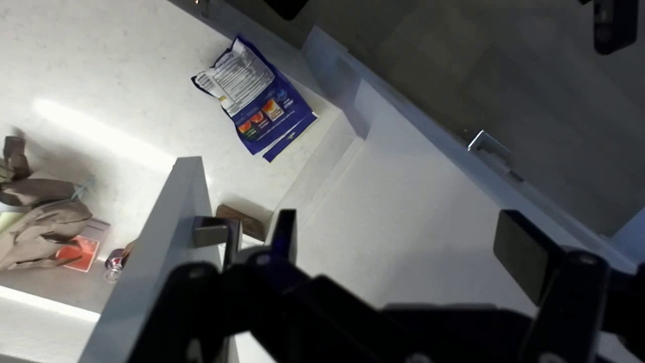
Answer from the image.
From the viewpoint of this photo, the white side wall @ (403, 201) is fifty-three centimetres away.
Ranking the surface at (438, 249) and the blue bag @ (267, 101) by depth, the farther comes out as the blue bag @ (267, 101).
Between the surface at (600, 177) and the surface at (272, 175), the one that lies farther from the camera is the surface at (600, 177).
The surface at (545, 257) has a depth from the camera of thirteen centimetres.
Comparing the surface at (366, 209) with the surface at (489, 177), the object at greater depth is the surface at (366, 209).
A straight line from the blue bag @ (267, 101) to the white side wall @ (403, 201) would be forty-two centimetres long.
